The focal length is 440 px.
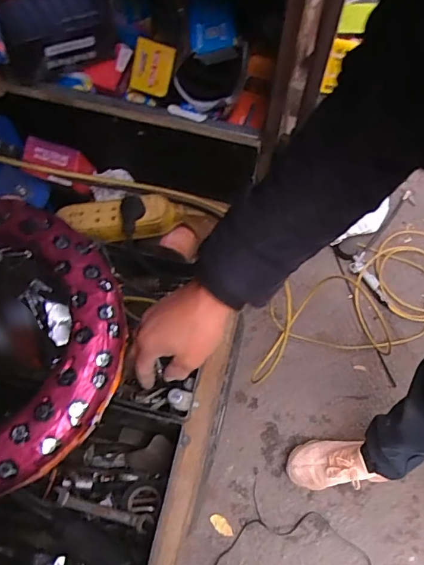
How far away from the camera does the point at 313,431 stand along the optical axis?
1.137 meters

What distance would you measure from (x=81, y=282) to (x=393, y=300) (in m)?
1.135

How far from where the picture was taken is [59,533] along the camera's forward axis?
0.500 metres

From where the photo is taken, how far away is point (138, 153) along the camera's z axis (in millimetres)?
744

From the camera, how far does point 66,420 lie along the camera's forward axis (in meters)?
0.434

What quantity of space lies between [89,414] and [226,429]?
2.436 ft

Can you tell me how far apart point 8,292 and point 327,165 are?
1.674ft

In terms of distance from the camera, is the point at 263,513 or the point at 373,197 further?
the point at 263,513

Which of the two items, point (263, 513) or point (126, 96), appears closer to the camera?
point (126, 96)

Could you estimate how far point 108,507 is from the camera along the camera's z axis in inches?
20.80

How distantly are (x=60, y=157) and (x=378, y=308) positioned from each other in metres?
1.026

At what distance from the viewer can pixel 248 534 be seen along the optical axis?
0.999 meters

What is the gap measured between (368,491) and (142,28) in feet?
3.648

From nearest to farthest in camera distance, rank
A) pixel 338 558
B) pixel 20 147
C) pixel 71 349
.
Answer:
pixel 71 349
pixel 20 147
pixel 338 558

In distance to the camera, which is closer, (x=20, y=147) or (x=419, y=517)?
(x=20, y=147)

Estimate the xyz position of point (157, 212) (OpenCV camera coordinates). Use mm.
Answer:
(-77, -99, 652)

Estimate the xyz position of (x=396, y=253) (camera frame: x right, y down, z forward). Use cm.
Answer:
(62.1, -9.7, 145.6)

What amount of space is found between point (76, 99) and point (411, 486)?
1128 mm

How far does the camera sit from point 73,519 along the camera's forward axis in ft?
1.671

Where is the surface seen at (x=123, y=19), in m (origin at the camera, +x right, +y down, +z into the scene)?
(-0.138, -0.416, 0.753)

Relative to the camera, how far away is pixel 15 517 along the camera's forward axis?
0.520 meters

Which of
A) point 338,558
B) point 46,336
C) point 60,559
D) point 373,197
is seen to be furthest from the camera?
point 338,558

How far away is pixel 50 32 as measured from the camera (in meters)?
0.653
